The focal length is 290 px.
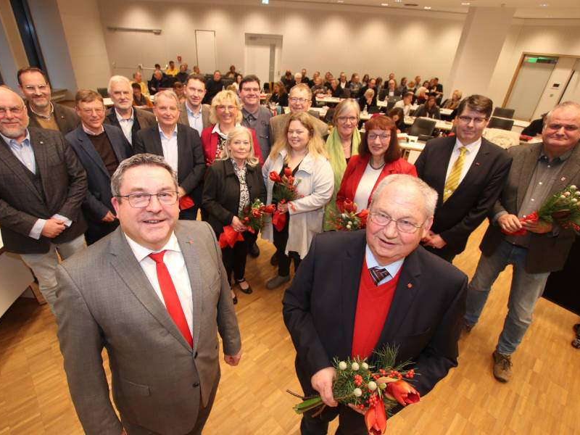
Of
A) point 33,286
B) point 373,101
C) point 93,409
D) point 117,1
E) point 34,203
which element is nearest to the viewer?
point 93,409

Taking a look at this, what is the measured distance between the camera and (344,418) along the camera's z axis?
1396mm

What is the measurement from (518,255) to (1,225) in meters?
4.06

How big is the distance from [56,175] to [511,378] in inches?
164

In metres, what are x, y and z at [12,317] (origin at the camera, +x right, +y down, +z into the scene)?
(-2.75, 0.99, 2.80)

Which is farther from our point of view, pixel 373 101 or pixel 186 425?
pixel 373 101

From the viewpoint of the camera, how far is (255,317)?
3.03m

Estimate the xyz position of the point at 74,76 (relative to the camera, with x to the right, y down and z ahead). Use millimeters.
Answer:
(-7841, -5117, 10333)

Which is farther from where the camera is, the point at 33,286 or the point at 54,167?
the point at 33,286

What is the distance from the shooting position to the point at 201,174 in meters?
2.95

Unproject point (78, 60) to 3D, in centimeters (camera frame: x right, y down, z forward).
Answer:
(-790, -586, 1063)

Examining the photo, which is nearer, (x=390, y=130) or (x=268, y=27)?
(x=390, y=130)

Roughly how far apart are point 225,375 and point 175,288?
5.12 feet

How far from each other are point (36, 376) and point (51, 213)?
4.39 feet

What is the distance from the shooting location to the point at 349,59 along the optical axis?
14119 mm

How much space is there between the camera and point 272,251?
411 cm

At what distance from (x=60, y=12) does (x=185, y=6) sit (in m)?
4.84

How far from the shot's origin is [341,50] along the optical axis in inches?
549

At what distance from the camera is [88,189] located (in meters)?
2.52

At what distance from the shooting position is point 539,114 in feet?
42.6

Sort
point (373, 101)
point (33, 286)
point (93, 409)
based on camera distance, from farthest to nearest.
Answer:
point (373, 101)
point (33, 286)
point (93, 409)

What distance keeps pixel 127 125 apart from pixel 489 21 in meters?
11.7

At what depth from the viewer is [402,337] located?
131cm
